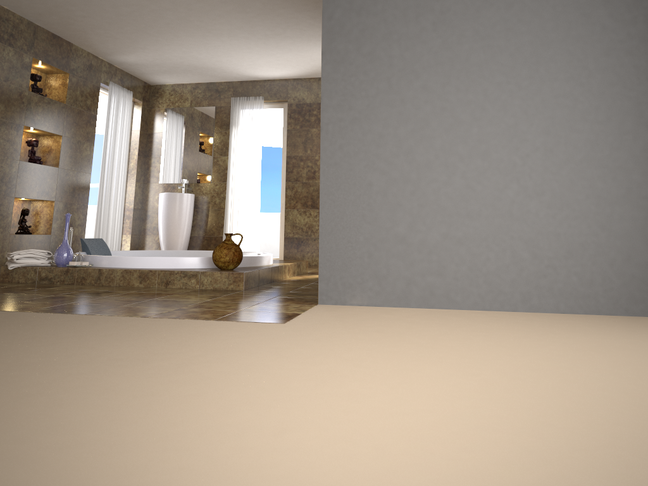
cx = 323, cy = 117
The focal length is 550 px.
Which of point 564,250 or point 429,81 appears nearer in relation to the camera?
point 564,250

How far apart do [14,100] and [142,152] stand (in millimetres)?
2472

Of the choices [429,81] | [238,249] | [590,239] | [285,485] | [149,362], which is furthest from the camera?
[238,249]

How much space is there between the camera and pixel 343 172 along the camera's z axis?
3268 mm

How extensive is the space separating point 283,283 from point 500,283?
203cm

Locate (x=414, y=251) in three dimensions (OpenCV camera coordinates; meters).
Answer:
(0.51, 0.76, 3.09)

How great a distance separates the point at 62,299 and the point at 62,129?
3.28 metres

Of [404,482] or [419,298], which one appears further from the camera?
[419,298]

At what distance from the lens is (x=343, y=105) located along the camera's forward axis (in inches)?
132

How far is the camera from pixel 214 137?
7611 mm

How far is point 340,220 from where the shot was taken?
3.21 metres

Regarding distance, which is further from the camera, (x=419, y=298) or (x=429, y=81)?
(x=429, y=81)

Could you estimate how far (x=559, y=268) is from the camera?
2928 mm

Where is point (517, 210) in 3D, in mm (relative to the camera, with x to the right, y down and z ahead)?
(1071, 517, 3031)

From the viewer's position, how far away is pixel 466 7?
3.33 m

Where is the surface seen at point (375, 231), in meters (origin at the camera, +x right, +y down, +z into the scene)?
(0.30, 0.66, 3.16)

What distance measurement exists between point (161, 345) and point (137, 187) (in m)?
5.91

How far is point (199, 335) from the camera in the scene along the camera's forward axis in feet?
7.06

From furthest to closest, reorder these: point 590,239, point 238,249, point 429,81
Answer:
point 238,249
point 429,81
point 590,239

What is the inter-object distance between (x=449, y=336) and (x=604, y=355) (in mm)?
555

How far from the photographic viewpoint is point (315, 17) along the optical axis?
17.8 ft

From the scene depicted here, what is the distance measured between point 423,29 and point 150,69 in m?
4.83

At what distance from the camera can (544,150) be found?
10.1 feet
